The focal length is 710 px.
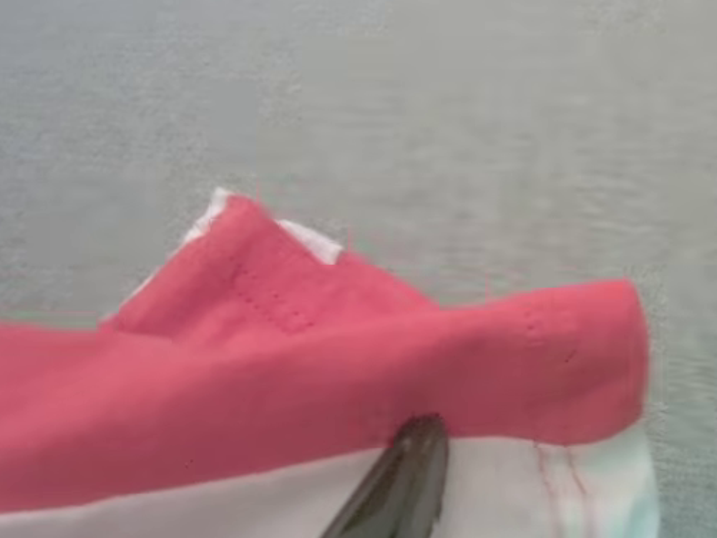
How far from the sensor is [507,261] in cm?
17.6

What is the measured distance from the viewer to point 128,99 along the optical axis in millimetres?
276

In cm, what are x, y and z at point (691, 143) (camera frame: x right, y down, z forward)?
(9.2, -3.7, 19.0)

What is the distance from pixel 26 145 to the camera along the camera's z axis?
27.1 centimetres

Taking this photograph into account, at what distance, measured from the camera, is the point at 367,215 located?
200 millimetres

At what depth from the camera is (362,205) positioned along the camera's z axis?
0.204 meters

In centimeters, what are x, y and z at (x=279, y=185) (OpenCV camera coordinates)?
(-2.0, -2.3, 22.0)

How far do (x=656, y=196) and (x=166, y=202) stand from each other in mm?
137

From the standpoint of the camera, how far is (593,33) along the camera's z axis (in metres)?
0.247

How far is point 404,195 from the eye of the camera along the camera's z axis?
0.665 ft

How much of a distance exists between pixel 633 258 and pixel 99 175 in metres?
0.162

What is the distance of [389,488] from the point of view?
0.094 m

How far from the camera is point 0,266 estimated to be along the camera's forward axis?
0.742 feet

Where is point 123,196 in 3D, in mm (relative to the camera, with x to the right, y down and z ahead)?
(-64, -19, 234)

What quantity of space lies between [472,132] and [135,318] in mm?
104

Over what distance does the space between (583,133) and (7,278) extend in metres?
0.161

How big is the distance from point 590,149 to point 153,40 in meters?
0.184

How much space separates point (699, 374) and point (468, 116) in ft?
0.376
